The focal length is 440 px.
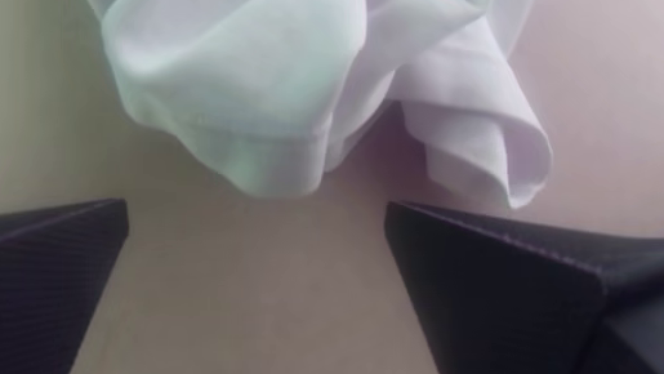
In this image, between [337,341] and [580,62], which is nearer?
[337,341]

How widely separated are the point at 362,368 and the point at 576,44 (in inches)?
7.63

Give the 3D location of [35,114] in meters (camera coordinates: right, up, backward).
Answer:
(-0.127, 0.027, -0.159)

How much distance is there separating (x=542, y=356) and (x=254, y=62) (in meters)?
0.083

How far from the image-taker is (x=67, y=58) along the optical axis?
0.164 meters

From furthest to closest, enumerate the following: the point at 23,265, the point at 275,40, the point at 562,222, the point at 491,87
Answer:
the point at 562,222, the point at 491,87, the point at 275,40, the point at 23,265

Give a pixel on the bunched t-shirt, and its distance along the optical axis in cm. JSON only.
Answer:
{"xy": [259, 22], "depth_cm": 9.8}

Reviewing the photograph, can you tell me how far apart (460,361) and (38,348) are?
0.269 feet

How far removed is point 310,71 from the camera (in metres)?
0.098

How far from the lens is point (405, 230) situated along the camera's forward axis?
106mm

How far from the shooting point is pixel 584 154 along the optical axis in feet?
0.651

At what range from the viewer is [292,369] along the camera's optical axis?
162 mm

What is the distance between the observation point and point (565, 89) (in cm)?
20.2

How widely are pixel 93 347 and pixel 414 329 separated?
12.7 cm

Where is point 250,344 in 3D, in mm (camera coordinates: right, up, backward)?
(-29, -62, -162)

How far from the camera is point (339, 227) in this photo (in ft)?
0.569

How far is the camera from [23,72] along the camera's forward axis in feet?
0.524

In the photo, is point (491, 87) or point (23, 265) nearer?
point (23, 265)
